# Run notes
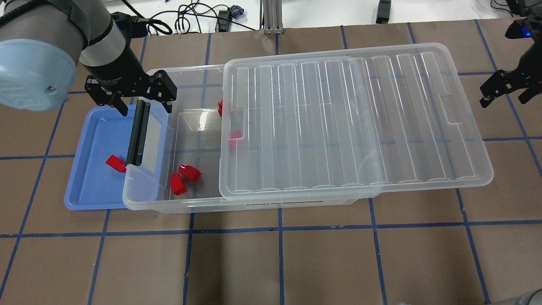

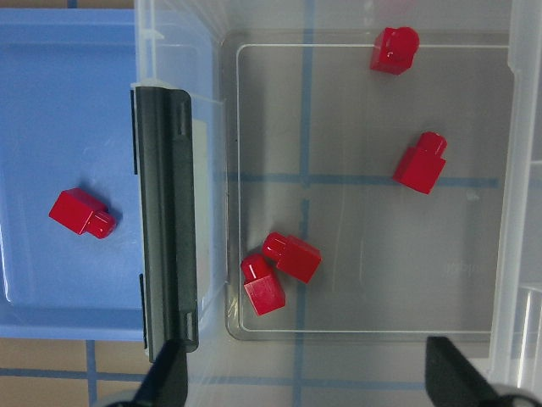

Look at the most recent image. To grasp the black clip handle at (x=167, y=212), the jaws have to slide left.
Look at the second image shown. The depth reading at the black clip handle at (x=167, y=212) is 9.8 inches.
